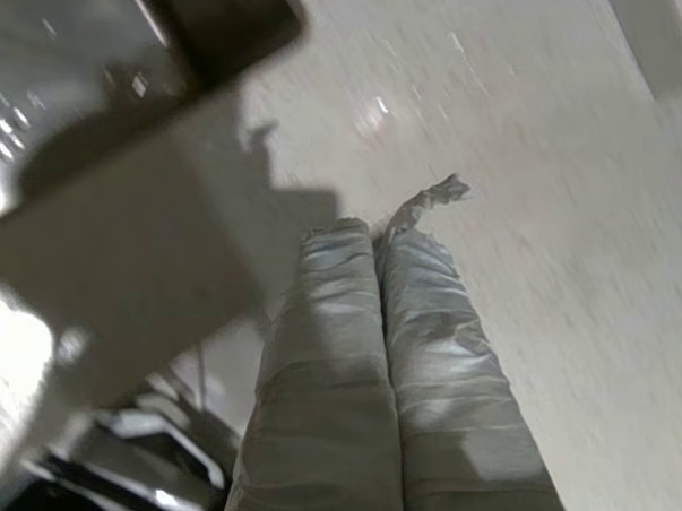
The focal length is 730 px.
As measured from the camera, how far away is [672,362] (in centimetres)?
47.9

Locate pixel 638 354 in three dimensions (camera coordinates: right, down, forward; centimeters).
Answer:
(18.7, 6.3, 46.7)

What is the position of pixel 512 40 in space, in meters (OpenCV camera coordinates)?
(0.097, -0.121, 0.425)

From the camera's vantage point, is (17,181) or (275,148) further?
(17,181)

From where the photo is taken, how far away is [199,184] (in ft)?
1.17

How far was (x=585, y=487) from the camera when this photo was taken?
45.5 cm

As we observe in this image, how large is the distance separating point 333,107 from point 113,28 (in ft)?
0.85

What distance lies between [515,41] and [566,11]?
0.04 m

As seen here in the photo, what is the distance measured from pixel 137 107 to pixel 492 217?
292 millimetres

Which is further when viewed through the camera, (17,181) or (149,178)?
(17,181)

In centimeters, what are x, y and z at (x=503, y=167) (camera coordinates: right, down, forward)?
(9.2, -5.0, 42.7)

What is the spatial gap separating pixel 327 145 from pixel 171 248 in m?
0.10

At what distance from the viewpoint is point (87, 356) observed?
0.34 metres

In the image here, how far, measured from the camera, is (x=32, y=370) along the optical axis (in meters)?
0.33

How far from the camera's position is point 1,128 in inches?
20.78

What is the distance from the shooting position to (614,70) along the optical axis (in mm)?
457

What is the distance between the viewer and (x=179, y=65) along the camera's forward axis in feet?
1.86

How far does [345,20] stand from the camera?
0.38 meters

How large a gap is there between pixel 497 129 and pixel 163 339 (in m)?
0.22

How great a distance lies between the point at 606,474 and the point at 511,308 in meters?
0.13
